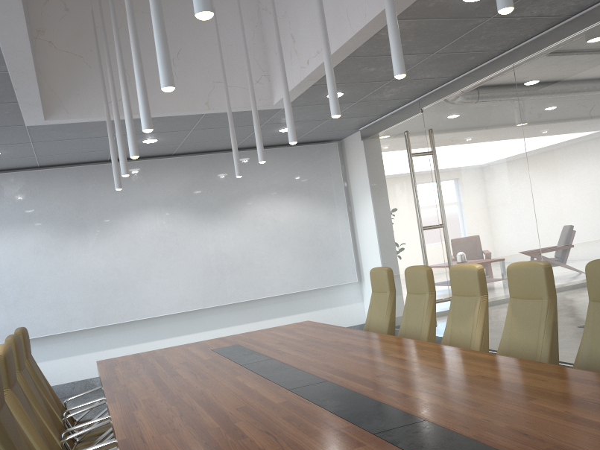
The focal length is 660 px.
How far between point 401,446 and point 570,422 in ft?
2.23

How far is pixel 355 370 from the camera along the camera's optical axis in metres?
4.26

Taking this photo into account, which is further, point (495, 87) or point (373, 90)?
point (373, 90)

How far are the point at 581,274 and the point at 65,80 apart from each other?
5.84 meters

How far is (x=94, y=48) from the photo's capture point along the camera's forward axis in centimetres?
750

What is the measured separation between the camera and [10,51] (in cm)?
502

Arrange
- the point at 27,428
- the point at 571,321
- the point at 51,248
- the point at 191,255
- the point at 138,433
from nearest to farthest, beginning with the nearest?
the point at 138,433, the point at 27,428, the point at 571,321, the point at 51,248, the point at 191,255

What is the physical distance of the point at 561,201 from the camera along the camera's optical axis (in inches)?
263

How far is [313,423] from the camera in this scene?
10.3 feet

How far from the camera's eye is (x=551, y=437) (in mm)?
2442

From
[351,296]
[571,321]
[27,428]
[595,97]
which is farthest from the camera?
[351,296]

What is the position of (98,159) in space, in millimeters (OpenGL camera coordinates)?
(-3057, 1000, -10192)

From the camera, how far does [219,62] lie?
7949 mm

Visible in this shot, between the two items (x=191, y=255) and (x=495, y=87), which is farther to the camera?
(x=191, y=255)

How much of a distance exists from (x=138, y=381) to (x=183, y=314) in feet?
18.5

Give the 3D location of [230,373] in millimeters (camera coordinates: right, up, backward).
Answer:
(-508, -1093, -4844)

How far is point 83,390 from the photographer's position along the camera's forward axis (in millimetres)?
10172

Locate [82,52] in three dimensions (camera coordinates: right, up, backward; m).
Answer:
(-2.41, 1.91, -7.45)

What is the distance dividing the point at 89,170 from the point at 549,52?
6.86 meters

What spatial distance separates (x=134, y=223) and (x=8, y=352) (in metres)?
6.36

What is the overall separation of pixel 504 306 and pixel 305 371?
13.4ft

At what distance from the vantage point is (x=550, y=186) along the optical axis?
6797 millimetres

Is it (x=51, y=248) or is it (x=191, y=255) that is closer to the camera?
(x=51, y=248)
